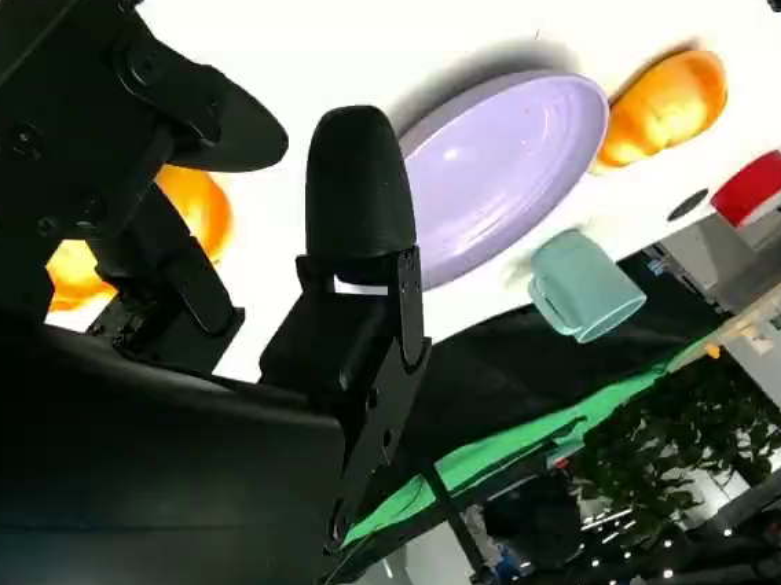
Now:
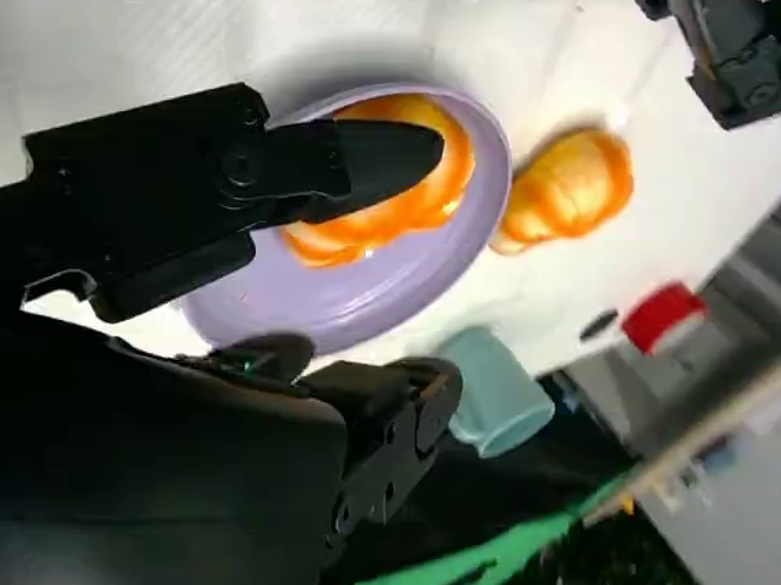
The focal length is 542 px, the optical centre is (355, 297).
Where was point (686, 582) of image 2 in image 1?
[772, 417]
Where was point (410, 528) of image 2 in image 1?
[507, 396]
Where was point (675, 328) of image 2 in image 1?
[768, 200]
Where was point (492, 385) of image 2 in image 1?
[587, 284]
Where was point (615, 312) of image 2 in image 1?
[705, 191]
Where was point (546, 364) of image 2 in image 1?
[634, 248]
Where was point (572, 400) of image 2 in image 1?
[658, 264]
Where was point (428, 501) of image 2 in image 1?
[522, 372]
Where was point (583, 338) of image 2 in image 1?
[671, 219]
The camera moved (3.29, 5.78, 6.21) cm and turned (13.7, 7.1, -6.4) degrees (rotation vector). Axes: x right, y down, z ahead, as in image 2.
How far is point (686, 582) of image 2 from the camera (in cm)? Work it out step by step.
Match in image 1: (772, 417)
Lens distortion: small
Without the rotation = (772, 417) rotated by (-13.7, -7.1, 6.4) degrees = (683, 591)
Parallax in y = 591 − 582 = 9 px, too small to triangulate
Depth ≈ 285.3 cm
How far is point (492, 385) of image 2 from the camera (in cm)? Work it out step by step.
Match in image 1: (587, 284)
Lens distortion: small
Without the rotation = (587, 284) rotated by (-13.7, -7.1, 6.4) degrees = (509, 435)
Parallax in y = 435 − 385 = 50 px
Pixels from centre = 435 − 297 = 138 px
Depth = (focal length × move down − pixels from centre × move ahead) / parallax = (542 × 5.78 − 138 × 6.21) / 50 = (3132.76 − 856.98) / 50 = 2275.78 / 50 = 45.5 cm
